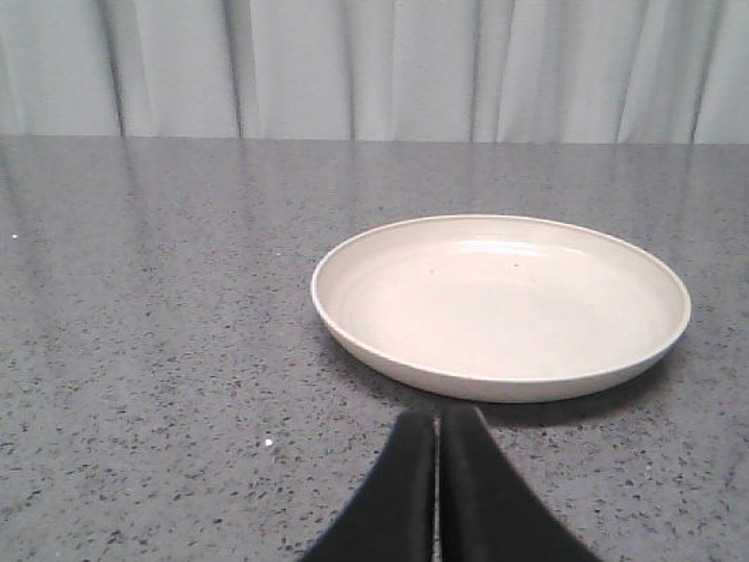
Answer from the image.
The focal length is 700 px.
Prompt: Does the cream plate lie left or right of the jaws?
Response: Pretty sure it's right.

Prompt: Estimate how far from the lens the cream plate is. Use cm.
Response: Maybe 38.7 centimeters.

